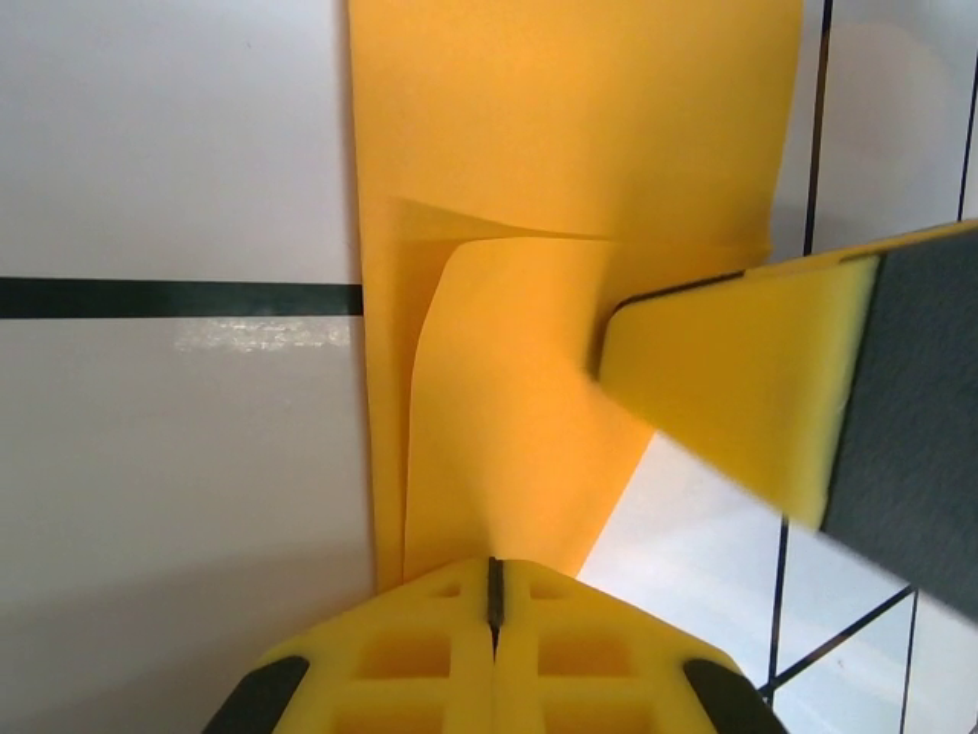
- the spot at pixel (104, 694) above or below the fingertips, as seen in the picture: below
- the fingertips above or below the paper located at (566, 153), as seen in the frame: below
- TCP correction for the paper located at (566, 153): right by 11 millimetres, up by 60 millimetres
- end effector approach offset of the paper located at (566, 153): 33 millimetres
